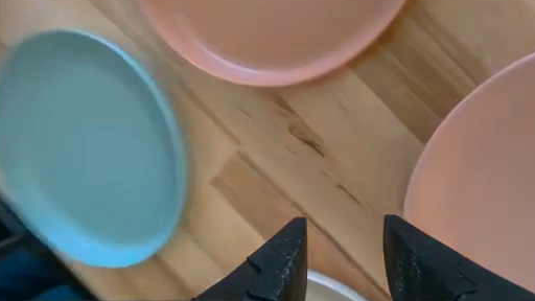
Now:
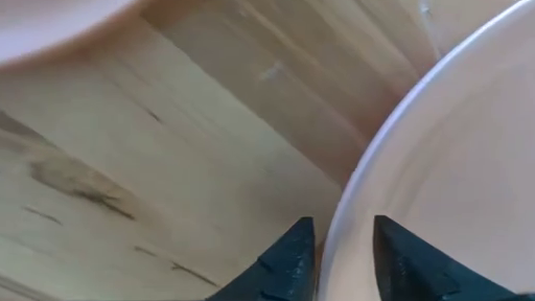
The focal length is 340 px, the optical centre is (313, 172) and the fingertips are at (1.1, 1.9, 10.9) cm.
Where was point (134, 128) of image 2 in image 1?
[334, 113]
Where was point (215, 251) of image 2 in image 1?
[359, 179]
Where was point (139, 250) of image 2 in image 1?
[324, 173]
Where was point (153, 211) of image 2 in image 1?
[332, 155]
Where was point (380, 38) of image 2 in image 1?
[461, 74]
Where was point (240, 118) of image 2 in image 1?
[382, 112]
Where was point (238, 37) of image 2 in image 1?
[387, 73]
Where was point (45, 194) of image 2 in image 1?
[292, 140]
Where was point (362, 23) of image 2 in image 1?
[451, 67]
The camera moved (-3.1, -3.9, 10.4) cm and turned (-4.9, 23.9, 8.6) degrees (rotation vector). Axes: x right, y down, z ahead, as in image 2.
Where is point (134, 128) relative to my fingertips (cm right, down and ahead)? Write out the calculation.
In image 1: (334, 113)
Lens distortion: small
Corrected for the turn = (334, 113) rotated by (4.9, -23.9, -8.6) degrees = (173, 86)
Parallax in y = 86 − 128 = -42 px
Pixels from centre = 86 − 172 = -86 px
Depth = (focal length × move down − pixels from centre × move ahead) ÷ parallax = (340 × (-3.9) − (-86) × 10.4) ÷ (-42) = (-1326 − (-894.4)) ÷ (-42) = -431.6 ÷ (-42) = 10.3 cm
Right of the camera = (x − centre x) × depth ÷ focal length = (134 − 313) × 10.3 ÷ 340 = -5.4 cm
Down from the camera = (y − centre y) × depth ÷ focal length = (128 − 172) × 10.3 ÷ 340 = -1.3 cm
From the fingertips = (right, down, depth) − fingertips = (-5.4, -1.3, 10.3) − (1.1, 1.9, 10.9) = (-6.5, -3.2, -0.6) cm
Would the fingertips close on that exact spot? no
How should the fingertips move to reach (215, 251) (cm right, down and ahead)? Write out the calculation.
In image 1: (359, 179)
Lens distortion: small
Corrected for the turn = (359, 179) rotated by (4.9, -23.9, -8.6) degrees = (213, 153)
Parallax in y = 153 − 251 = -98 px
Pixels from centre = 153 − 172 = -19 px
Depth = (focal length × move down − pixels from centre × move ahead) ÷ parallax = (340 × (-3.9) − (-19) × 10.4) ÷ (-98) = (-1326 − (-197.6)) ÷ (-98) = -1128.4 ÷ (-98) = 11.5 cm
Right of the camera = (x − centre x) × depth ÷ focal length = (215 − 313) × 11.5 ÷ 340 = -3.3 cm
Down from the camera = (y − centre y) × depth ÷ focal length = (251 − 172) × 11.5 ÷ 340 = 2.7 cm
From the fingertips = (right, down, depth) − fingertips = (-3.3, 2.7, 11.5) − (1.1, 1.9, 10.9) = (-4.4, 0.8, 0.6) cm
Would the fingertips close on that exact spot? maybe
